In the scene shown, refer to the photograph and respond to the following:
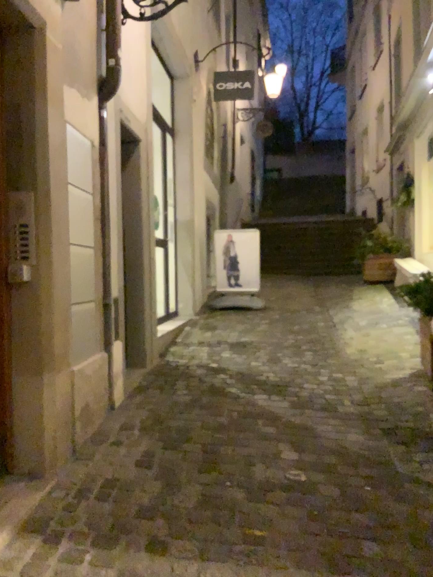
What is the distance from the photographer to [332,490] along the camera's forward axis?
228 centimetres

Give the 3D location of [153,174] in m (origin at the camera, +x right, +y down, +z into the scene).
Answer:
(-0.61, -1.10, 4.72)

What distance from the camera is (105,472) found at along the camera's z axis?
2395 mm

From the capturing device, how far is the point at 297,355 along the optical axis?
4.56 m

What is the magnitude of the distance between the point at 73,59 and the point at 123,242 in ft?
4.80

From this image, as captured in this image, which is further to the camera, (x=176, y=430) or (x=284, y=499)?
(x=176, y=430)

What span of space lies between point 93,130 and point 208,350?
2.43 m

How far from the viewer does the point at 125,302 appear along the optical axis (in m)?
3.97

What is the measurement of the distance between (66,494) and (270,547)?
935mm

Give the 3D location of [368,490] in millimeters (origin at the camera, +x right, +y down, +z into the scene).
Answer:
(707, 937, 2297)

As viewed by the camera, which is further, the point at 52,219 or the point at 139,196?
the point at 139,196

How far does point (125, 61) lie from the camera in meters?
3.40

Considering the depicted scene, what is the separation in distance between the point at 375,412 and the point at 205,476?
53.7 inches

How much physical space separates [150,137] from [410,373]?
3.12 meters

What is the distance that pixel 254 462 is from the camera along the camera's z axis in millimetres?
2519

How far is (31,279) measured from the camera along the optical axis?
2.31 m

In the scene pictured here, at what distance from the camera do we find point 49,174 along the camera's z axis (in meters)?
2.34

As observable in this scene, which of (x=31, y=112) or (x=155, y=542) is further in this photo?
(x=31, y=112)

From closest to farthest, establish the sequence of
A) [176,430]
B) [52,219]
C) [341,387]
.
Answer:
[52,219], [176,430], [341,387]

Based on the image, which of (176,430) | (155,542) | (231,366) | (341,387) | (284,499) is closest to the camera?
(155,542)

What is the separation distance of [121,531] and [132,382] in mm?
1807

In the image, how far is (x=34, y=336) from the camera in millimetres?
2304

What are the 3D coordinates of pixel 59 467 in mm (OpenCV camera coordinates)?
(-761, 866, 2394)
